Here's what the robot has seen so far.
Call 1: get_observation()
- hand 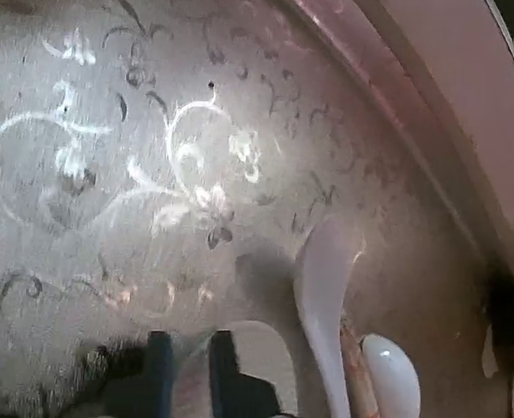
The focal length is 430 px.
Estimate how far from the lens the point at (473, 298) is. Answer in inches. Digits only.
16.1
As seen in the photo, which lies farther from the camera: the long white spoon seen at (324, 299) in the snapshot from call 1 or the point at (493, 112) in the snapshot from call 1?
point at (493, 112) in the snapshot from call 1
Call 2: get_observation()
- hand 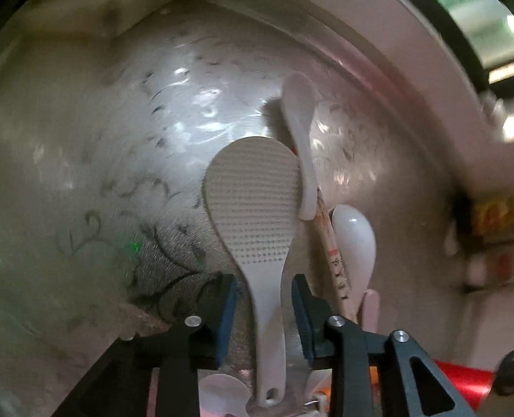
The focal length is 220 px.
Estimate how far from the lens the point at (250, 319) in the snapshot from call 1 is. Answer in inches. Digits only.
6.2
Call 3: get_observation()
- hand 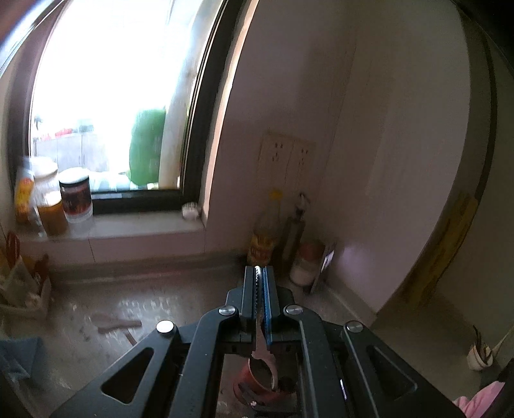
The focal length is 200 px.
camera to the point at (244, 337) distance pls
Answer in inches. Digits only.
2.7
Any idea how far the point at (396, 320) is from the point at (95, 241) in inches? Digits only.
34.5
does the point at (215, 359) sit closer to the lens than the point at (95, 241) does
yes
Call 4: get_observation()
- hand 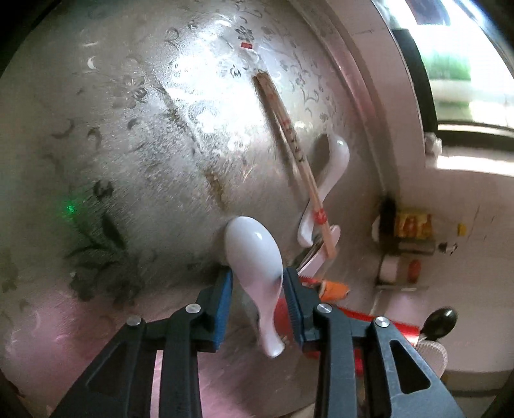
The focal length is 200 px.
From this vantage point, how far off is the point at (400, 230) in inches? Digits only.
16.3
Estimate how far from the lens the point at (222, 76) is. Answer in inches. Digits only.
3.9
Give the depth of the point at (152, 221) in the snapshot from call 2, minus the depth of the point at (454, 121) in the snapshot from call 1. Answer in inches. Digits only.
-8.8
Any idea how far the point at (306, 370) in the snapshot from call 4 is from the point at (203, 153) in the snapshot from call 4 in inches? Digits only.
11.8
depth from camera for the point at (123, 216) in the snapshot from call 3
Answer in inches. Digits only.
16.6
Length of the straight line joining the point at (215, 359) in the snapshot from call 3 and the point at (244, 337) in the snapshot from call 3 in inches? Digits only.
0.7
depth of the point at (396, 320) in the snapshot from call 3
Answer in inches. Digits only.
18.1
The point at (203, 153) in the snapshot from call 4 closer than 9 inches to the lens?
yes
